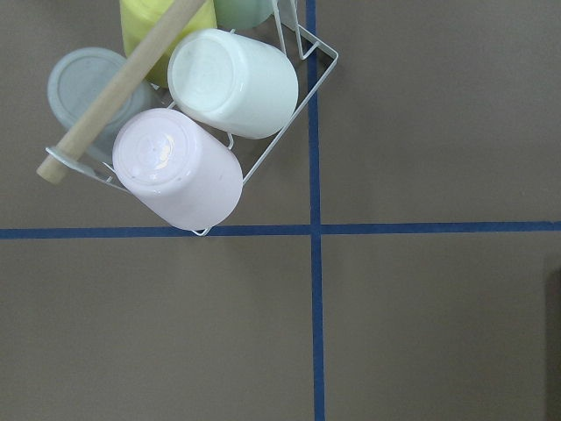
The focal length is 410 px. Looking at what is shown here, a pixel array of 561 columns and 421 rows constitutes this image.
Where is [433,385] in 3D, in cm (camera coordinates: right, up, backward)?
(14.6, -16.5, -38.9)

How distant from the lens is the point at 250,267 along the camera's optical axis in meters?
0.40

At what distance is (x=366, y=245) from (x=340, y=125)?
0.402 ft

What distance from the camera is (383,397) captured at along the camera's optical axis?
38.9 cm

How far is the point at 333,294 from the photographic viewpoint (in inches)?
15.65

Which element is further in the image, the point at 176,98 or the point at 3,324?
the point at 3,324

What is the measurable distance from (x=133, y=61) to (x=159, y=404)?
0.31 metres

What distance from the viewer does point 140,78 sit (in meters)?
0.24

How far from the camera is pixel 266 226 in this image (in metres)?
0.40

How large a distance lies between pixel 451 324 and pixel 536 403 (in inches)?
4.26

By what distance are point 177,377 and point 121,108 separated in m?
0.26

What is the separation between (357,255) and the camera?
400 millimetres

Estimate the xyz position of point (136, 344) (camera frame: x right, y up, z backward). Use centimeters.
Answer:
(-14.0, -12.7, -39.4)

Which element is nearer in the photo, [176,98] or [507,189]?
[176,98]

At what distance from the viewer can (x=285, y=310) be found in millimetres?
396

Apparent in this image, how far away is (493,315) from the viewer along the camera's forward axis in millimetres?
395

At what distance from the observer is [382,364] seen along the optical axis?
39.1 centimetres

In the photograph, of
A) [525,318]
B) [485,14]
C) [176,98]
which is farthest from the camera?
[485,14]

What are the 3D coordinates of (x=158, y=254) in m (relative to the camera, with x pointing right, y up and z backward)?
(-0.121, -0.041, -0.401)

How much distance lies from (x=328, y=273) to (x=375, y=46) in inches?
9.30

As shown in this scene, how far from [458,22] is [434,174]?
16.2 centimetres

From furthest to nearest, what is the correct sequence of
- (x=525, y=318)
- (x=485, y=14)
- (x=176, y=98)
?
(x=485, y=14) → (x=525, y=318) → (x=176, y=98)
